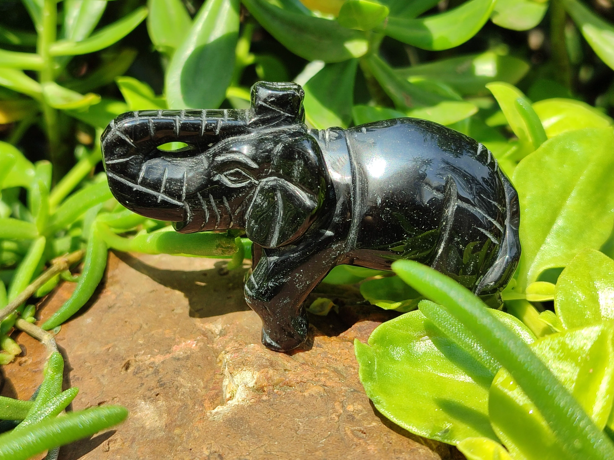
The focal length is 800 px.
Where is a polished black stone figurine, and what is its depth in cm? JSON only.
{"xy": [320, 195], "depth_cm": 14.8}
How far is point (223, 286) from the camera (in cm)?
18.7
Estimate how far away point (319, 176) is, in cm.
14.8
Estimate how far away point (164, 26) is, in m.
0.206
